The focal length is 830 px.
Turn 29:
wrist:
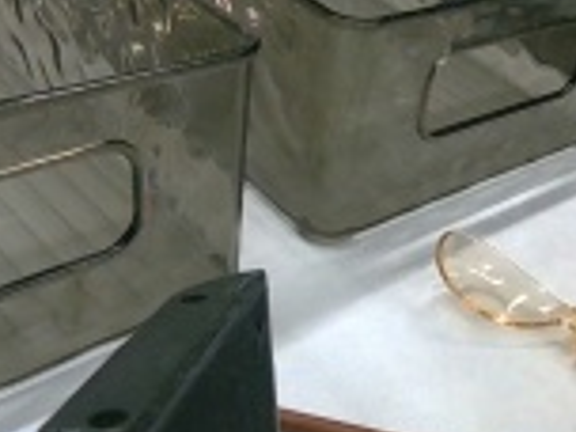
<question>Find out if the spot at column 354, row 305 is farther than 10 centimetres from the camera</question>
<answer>yes</answer>
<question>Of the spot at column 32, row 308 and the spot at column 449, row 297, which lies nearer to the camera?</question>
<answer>the spot at column 32, row 308</answer>
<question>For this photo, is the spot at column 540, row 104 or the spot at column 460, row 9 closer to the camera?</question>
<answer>the spot at column 460, row 9</answer>
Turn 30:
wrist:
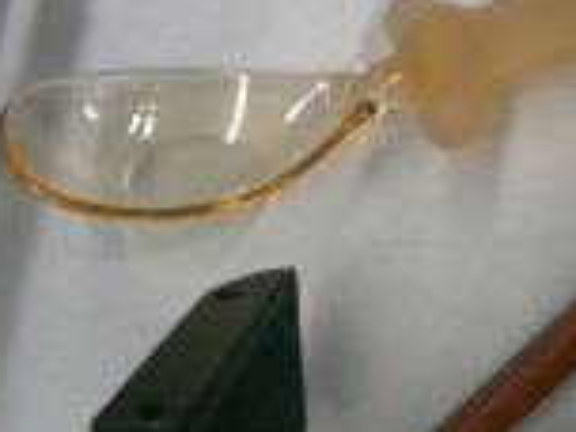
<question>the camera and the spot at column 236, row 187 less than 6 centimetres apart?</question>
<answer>no</answer>
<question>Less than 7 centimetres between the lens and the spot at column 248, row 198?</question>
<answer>no</answer>
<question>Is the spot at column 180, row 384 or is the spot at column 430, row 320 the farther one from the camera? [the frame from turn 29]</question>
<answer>the spot at column 430, row 320</answer>
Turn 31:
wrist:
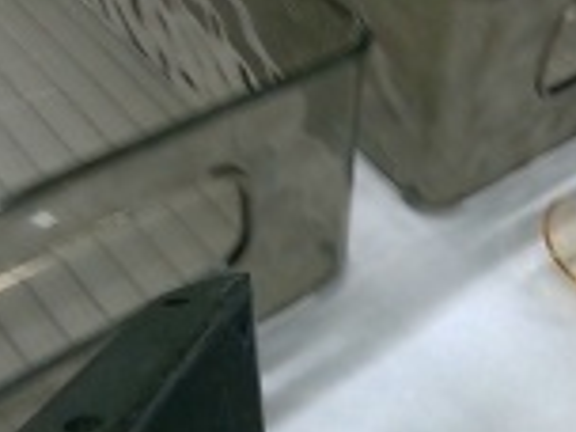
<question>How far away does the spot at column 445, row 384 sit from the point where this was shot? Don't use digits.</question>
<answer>twenty centimetres</answer>
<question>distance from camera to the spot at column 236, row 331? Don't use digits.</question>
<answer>nine centimetres</answer>
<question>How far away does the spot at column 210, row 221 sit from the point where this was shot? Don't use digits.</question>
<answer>twenty-four centimetres</answer>
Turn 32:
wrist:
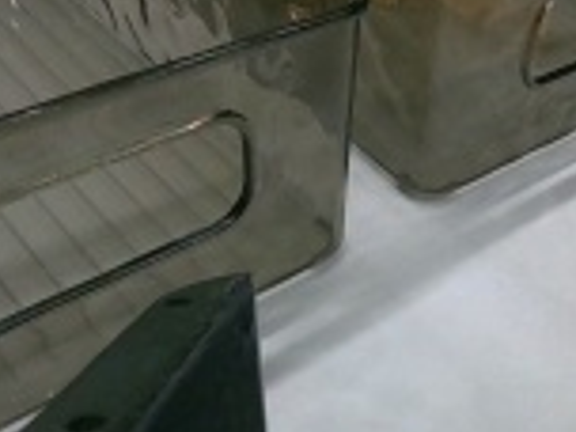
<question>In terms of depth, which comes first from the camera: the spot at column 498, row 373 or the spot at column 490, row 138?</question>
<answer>the spot at column 498, row 373</answer>
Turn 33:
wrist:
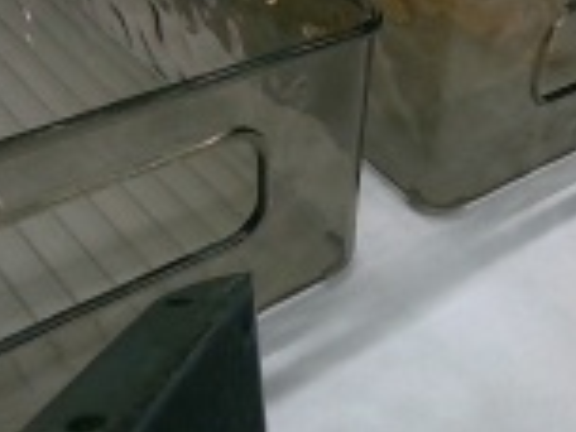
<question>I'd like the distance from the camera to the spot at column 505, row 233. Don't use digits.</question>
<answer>twenty-five centimetres</answer>
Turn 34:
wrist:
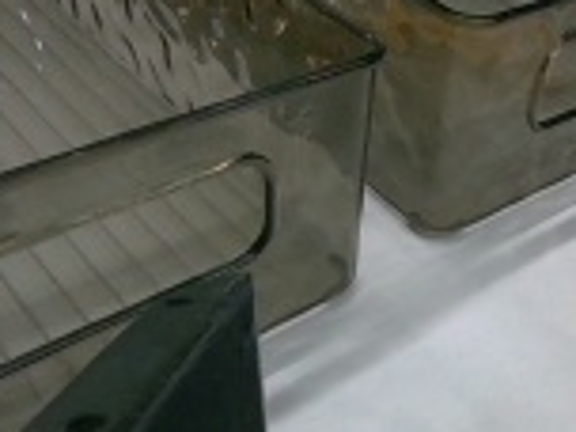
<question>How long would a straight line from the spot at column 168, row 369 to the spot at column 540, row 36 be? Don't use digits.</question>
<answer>eighteen centimetres</answer>
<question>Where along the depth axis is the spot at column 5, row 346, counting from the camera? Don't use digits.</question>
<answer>twenty-two centimetres</answer>
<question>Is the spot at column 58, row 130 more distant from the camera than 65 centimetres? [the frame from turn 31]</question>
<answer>no</answer>
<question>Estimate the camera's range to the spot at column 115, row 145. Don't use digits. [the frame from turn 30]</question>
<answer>thirteen centimetres</answer>
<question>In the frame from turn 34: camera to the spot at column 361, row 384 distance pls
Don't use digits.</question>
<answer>twenty-two centimetres</answer>
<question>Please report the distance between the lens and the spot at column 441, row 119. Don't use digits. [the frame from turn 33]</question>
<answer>twenty-three centimetres</answer>
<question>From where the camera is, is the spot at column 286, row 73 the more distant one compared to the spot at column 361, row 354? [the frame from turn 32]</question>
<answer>no</answer>
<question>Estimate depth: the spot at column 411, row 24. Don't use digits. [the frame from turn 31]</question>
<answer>twenty centimetres</answer>
